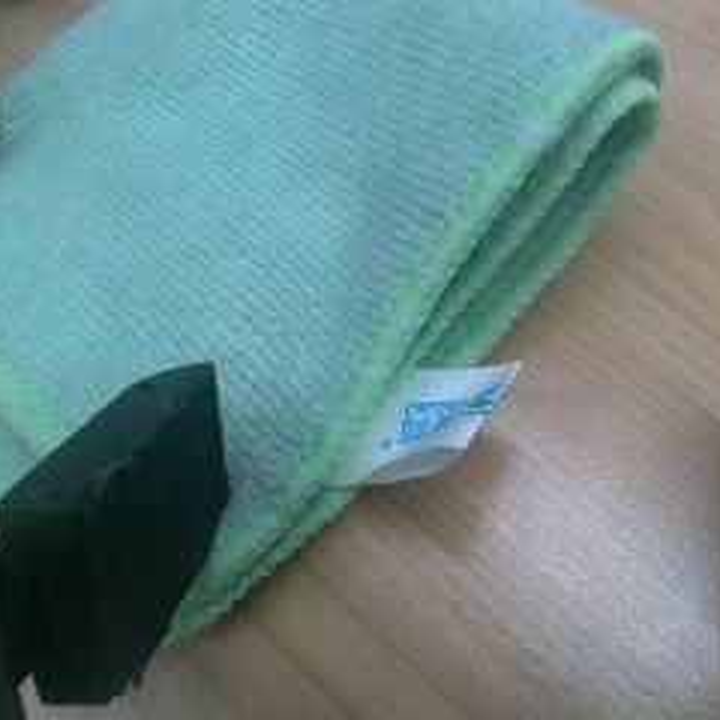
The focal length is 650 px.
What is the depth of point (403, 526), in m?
0.104
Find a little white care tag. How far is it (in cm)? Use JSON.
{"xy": [430, 418], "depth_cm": 8.8}
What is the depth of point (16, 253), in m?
0.111
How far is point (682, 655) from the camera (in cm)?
9.1
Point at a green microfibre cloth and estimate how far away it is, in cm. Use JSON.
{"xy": [292, 187], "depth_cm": 10.0}
